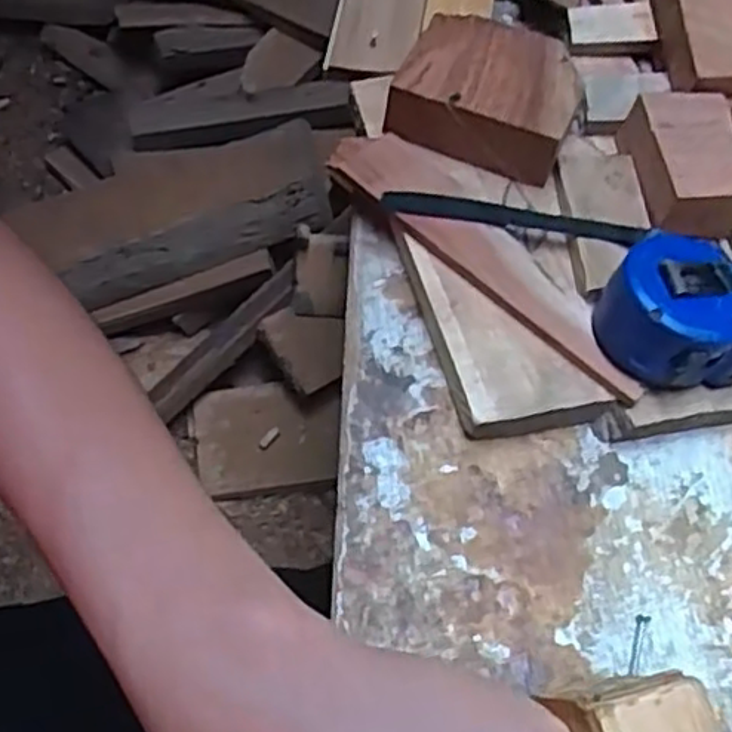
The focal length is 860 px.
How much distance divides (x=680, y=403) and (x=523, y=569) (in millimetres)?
104

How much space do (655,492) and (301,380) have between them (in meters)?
0.75

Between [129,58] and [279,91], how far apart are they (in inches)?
11.36

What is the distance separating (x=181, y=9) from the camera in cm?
134.7

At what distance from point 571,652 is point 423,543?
7.5 cm

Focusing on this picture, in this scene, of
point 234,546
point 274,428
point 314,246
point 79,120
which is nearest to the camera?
point 234,546

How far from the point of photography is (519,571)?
0.38m

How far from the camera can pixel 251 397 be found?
1.16 m

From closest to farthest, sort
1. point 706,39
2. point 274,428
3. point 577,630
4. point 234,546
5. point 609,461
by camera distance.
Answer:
point 234,546
point 577,630
point 609,461
point 706,39
point 274,428

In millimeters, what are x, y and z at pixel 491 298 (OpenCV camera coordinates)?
(59, -32, 420)

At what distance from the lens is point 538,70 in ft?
1.47

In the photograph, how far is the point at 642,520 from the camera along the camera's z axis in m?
0.40

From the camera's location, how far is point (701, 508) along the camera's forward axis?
0.40 meters

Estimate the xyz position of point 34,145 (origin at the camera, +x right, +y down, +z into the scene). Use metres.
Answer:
(-0.555, -0.368, 1.411)

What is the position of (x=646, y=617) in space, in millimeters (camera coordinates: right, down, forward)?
(118, 107, 376)

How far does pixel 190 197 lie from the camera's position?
1.19 metres

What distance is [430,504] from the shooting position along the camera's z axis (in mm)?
393

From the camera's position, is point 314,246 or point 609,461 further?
point 314,246

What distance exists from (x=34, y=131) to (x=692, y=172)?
1259 millimetres

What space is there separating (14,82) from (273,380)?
740 millimetres

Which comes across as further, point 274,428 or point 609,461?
point 274,428

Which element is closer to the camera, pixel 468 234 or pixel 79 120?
pixel 468 234

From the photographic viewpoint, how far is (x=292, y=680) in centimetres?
22.9
